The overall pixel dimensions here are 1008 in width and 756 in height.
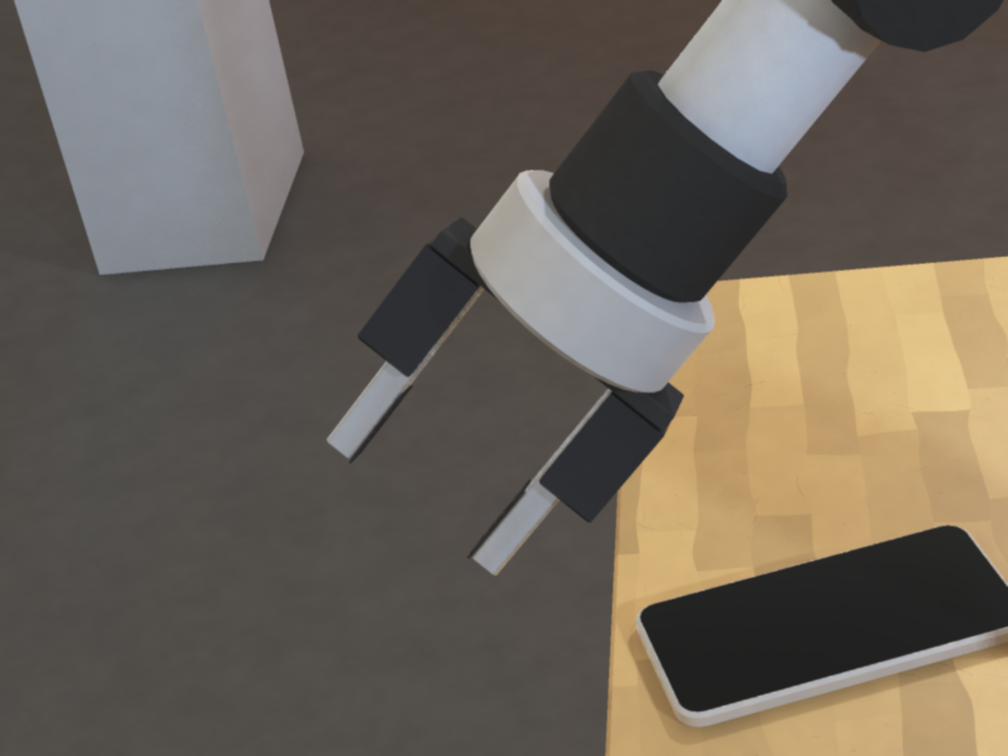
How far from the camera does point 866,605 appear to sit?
30.72 inches

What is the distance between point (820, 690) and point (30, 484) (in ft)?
5.570

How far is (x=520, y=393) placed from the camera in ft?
7.515

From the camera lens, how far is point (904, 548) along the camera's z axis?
0.808 m

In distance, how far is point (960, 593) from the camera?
778 mm

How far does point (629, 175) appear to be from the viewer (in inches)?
19.23

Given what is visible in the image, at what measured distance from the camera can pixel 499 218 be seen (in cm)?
50.9

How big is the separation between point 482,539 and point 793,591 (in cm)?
28.5

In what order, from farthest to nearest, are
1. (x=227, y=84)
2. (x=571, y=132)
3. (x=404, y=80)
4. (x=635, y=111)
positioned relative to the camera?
1. (x=404, y=80)
2. (x=571, y=132)
3. (x=227, y=84)
4. (x=635, y=111)

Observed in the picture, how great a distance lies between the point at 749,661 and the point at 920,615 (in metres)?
0.077

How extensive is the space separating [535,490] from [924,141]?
227.5cm

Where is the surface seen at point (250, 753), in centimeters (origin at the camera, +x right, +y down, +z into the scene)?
(-25.5, 37.8, 181.8)

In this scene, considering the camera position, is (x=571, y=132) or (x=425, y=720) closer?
(x=425, y=720)

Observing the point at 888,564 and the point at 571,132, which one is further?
the point at 571,132

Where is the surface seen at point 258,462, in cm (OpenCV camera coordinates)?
(-30.6, 10.5, 224.8)

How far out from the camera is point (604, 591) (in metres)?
1.946

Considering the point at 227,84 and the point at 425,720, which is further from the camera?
the point at 227,84

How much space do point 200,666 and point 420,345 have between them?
147.7 centimetres

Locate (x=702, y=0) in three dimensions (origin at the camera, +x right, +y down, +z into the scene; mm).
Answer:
(359, -684, 3271)

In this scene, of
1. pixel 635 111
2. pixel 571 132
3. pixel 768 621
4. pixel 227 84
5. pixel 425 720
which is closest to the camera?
pixel 635 111

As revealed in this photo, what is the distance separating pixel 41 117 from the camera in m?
3.269

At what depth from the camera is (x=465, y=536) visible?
206.1 centimetres

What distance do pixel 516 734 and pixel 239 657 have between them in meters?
0.341
